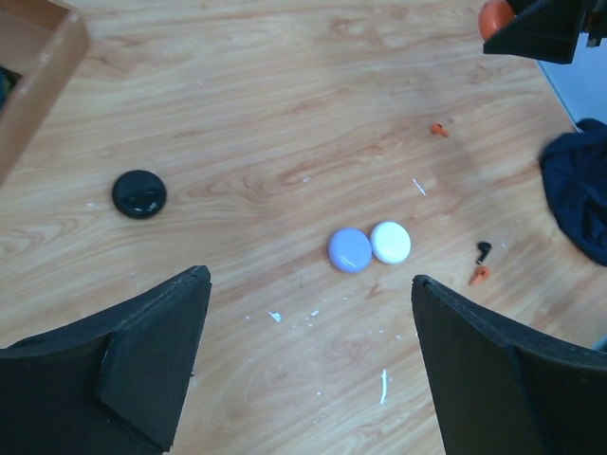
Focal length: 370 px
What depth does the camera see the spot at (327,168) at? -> roughly 44.6 centimetres
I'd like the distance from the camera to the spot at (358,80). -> roughly 50.4 centimetres
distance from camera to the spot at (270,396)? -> roughly 35.0 centimetres
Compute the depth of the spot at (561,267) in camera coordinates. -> roughly 52.7 centimetres
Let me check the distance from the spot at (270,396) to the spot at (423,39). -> roughly 55.2 centimetres
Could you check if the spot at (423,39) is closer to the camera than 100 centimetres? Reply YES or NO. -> YES
